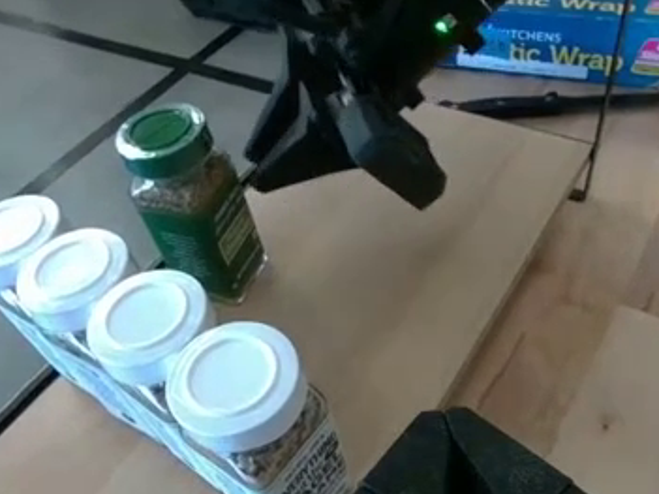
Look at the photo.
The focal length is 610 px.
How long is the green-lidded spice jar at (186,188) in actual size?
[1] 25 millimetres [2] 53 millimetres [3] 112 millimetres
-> 3
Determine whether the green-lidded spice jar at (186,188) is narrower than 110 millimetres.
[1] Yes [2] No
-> 1
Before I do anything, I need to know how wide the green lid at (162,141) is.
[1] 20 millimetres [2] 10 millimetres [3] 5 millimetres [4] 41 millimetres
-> 4
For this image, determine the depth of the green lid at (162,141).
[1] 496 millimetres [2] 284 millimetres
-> 2
